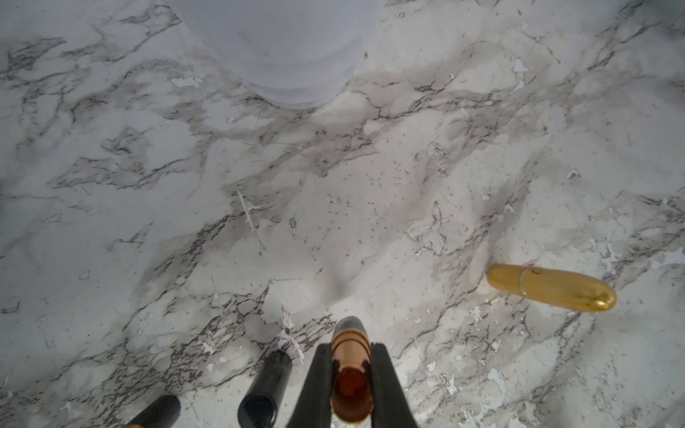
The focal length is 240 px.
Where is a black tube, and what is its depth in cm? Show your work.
Location: (258, 409)
Opposite edges: (250, 385), (283, 396)
Span in the image = sqrt((283 - 250)^2 + (396 - 385)^2) = 35 px
Physical span ≈ 1.8 cm
Distance from the camera = focal length * physical span / span in the image = 240 * 1.8 / 35 = 12.3 cm
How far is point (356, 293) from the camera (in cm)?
17.1
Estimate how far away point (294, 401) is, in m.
0.163
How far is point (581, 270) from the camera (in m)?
0.184
